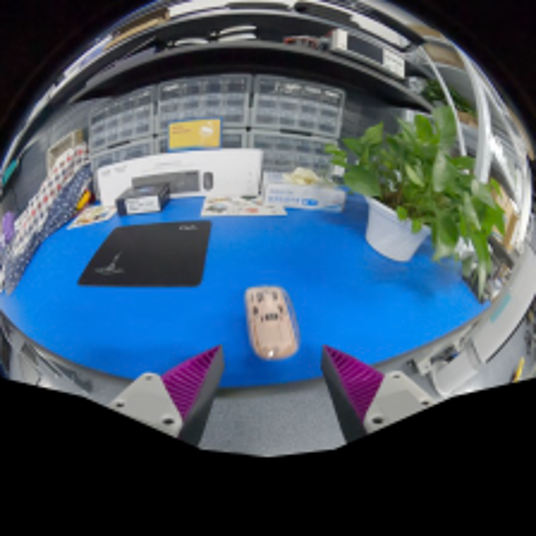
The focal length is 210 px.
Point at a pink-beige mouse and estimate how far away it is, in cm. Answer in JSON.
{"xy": [271, 321], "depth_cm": 23.8}
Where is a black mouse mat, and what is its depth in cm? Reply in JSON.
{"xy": [147, 252], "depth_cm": 34.8}
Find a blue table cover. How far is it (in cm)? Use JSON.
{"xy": [336, 264], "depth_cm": 37.1}
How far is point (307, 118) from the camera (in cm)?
51.1
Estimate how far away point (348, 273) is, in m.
0.352
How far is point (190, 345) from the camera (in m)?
0.224
